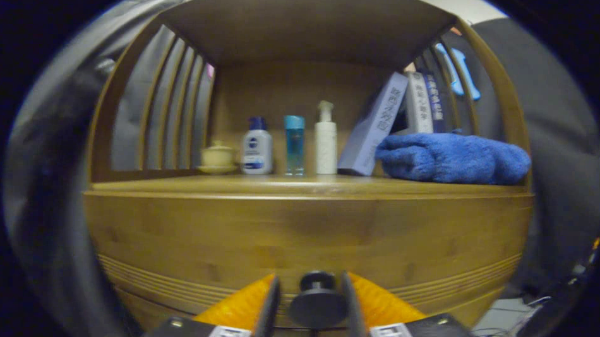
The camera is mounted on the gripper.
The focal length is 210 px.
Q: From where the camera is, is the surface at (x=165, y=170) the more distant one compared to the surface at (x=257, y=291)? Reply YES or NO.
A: YES
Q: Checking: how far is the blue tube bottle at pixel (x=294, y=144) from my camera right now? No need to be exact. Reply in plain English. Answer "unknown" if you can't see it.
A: Approximately 43 cm.
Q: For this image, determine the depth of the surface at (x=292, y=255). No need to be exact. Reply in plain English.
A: Maybe 13 cm.
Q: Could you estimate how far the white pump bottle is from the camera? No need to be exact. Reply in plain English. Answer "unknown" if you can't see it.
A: Somewhere near 44 cm.
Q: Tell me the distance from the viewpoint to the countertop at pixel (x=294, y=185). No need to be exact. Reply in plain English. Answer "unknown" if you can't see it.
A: Approximately 14 cm.
